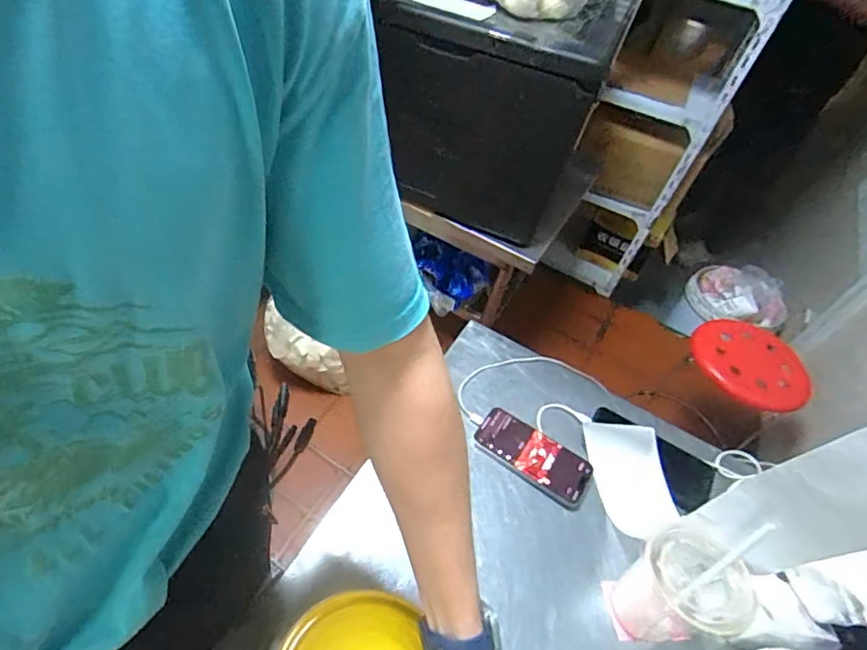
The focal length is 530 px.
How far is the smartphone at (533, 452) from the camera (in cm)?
70.0
